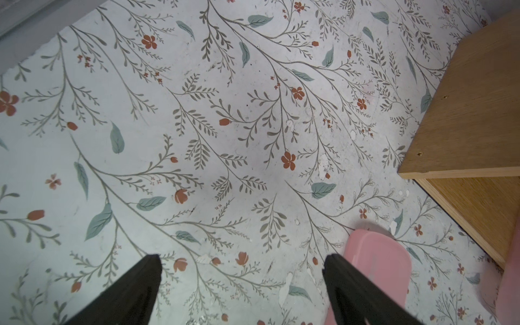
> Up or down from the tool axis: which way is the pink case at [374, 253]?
Down.
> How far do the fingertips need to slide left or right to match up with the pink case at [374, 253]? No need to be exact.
14 centimetres to the right.
